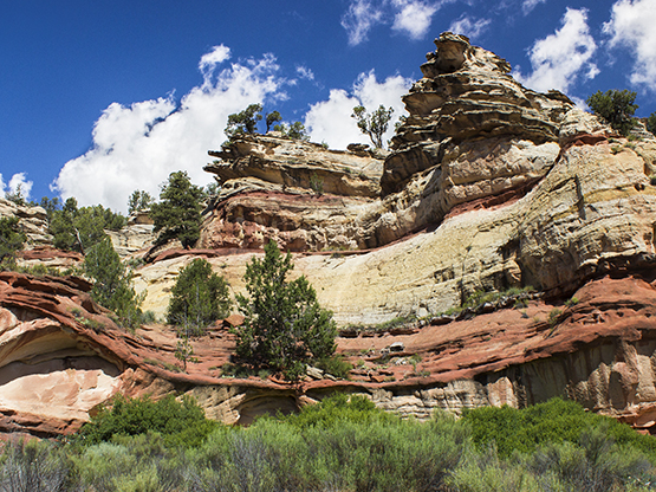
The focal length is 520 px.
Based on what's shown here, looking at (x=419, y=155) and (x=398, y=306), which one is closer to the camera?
(x=398, y=306)

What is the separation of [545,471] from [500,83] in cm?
3337

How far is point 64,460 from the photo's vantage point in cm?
1130

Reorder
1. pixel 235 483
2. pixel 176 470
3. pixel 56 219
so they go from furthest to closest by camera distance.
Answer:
pixel 56 219, pixel 176 470, pixel 235 483

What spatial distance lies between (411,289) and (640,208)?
1273 centimetres

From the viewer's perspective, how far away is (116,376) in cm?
2020

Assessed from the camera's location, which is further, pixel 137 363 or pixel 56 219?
pixel 56 219

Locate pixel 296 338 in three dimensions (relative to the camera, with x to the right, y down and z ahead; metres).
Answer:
(-1.45, 4.19, 23.62)

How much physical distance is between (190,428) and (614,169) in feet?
67.1

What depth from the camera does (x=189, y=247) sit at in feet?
149

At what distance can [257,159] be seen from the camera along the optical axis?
48.8 metres

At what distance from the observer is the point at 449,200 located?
34.5 metres

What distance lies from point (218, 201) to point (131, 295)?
829 inches

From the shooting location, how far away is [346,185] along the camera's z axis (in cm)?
4965

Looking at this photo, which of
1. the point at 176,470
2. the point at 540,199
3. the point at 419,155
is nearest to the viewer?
the point at 176,470

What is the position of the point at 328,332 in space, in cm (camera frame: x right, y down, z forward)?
(-1, 398, 2401)

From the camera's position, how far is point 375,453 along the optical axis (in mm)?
10103

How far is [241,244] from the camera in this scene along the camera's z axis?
4346 centimetres

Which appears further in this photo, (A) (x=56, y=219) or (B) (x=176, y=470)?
(A) (x=56, y=219)

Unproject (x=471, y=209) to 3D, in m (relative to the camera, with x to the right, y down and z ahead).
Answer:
(8.87, -2.24, 32.92)

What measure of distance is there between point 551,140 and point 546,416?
2309 centimetres

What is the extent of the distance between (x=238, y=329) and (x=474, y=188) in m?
17.7

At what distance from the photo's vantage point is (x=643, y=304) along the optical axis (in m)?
17.4
